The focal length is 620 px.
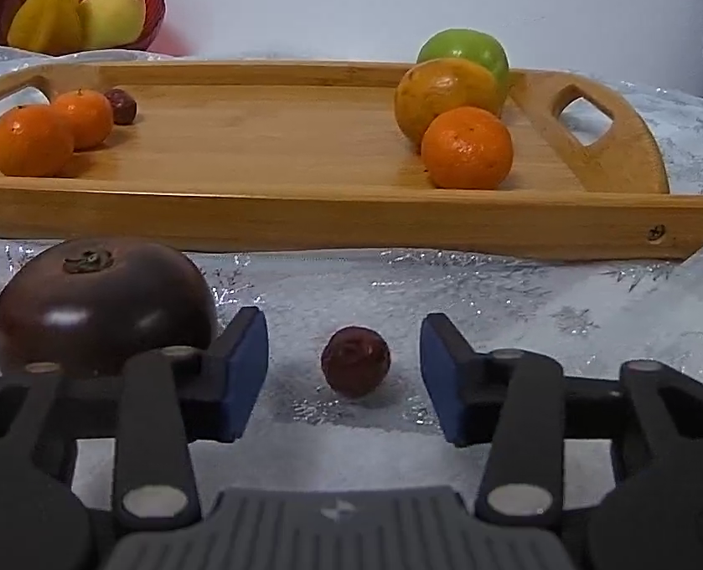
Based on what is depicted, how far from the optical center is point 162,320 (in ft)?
0.496

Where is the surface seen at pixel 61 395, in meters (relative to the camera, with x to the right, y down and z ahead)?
(-0.043, 0.018, 0.087)

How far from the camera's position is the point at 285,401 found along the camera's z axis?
176 millimetres

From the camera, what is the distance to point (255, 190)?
0.725 ft

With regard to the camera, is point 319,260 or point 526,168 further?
point 526,168

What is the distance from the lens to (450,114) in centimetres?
26.0

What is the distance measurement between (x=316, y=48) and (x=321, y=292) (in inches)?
24.34

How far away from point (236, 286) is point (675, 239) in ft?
0.554

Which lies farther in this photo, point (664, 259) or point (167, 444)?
point (664, 259)

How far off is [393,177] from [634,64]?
615 millimetres

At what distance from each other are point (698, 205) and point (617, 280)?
1.76 inches

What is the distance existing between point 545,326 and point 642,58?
68.1 cm

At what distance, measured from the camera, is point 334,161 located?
11.83 inches

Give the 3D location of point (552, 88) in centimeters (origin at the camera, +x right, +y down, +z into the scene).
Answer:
(13.1, -12.3, 37.3)

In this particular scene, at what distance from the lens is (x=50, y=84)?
369mm

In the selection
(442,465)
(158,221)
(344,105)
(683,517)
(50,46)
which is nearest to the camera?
(683,517)

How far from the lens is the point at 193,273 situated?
0.549 feet

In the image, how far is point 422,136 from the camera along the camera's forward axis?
11.50 inches

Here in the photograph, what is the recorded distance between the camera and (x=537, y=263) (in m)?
0.233

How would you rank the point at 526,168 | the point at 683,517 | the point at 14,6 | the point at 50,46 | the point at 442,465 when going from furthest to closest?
the point at 14,6, the point at 50,46, the point at 526,168, the point at 442,465, the point at 683,517

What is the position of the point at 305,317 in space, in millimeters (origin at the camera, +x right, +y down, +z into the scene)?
(-15, 11, 205)

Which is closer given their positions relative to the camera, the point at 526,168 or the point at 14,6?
the point at 526,168

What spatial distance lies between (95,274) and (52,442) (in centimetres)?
8.4
